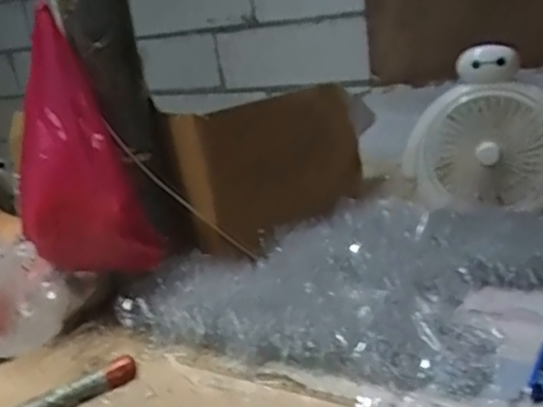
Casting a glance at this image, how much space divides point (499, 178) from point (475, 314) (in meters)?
0.319

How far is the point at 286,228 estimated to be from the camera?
0.940 m

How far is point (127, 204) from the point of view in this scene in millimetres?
746

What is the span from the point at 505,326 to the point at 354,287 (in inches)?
7.10

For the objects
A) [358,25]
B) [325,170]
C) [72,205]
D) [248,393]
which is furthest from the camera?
[358,25]

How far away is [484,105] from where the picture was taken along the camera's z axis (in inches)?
39.08

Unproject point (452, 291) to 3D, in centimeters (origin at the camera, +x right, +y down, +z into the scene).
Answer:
(22.5, 11.0, 79.9)

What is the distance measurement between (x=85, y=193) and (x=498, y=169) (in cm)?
61.7

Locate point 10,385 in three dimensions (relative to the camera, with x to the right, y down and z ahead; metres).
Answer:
(-0.303, 0.211, 0.716)

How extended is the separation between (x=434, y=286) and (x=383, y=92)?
3.405ft

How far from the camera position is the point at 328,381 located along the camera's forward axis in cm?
65.3

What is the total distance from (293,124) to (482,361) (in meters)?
0.417

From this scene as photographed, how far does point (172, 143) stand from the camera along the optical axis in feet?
2.754

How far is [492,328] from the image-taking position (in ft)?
2.358

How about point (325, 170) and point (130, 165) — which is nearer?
point (130, 165)

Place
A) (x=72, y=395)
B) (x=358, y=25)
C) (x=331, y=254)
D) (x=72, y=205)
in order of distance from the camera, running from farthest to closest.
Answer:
(x=358, y=25) > (x=331, y=254) > (x=72, y=205) > (x=72, y=395)

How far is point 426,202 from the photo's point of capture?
3.390 ft

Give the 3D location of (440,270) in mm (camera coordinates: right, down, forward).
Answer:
(217, 86, 822)

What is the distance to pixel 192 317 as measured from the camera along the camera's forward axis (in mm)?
733

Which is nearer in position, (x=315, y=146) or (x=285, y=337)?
(x=285, y=337)

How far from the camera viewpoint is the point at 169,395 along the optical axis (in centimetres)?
66.8

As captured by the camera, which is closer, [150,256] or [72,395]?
[72,395]

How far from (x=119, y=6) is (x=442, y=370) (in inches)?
21.45
